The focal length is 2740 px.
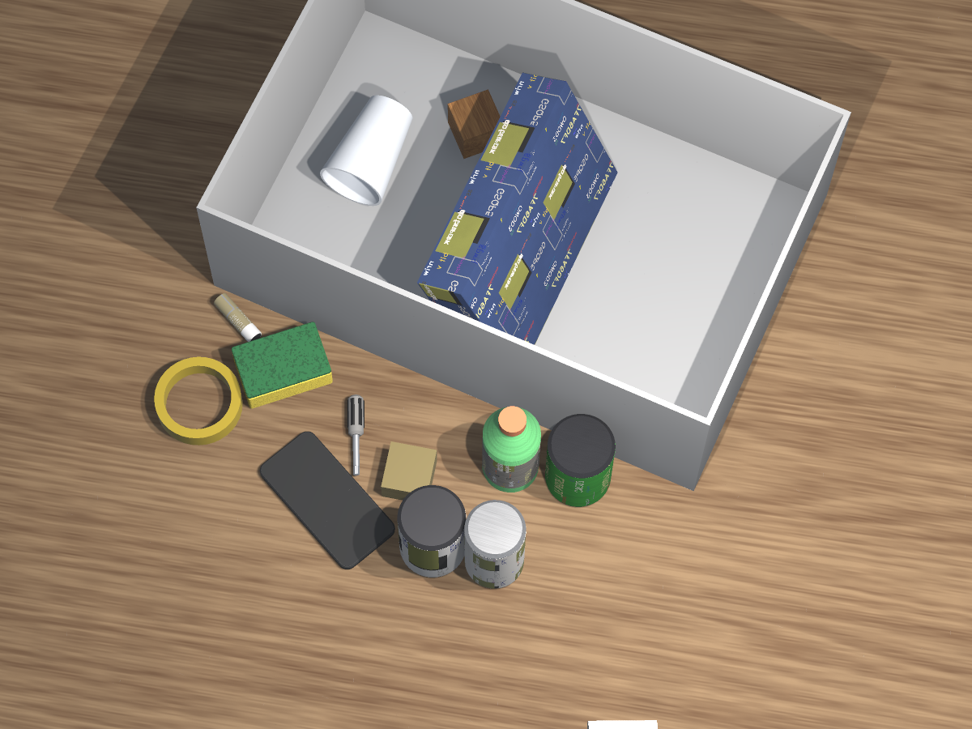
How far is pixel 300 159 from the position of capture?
320.8cm

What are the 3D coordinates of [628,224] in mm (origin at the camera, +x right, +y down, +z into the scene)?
(166, -162, 3181)

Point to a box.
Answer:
(522,212)

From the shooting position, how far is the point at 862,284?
3159 mm

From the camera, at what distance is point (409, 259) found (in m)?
3.16

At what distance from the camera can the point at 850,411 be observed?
3103 millimetres

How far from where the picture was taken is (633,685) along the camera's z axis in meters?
2.99

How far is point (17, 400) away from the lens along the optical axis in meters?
3.10

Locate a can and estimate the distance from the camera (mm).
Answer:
[579,460], 2964 mm

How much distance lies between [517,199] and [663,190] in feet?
0.88

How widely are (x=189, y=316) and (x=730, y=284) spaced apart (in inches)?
24.51

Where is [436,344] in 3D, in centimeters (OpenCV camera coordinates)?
(-5.4, -2.2, 300.5)

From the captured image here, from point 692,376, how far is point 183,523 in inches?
23.60

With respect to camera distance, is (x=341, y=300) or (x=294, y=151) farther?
(x=294, y=151)

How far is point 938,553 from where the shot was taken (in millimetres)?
3044

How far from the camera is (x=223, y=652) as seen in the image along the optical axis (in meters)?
3.00

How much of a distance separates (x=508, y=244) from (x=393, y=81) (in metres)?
0.35
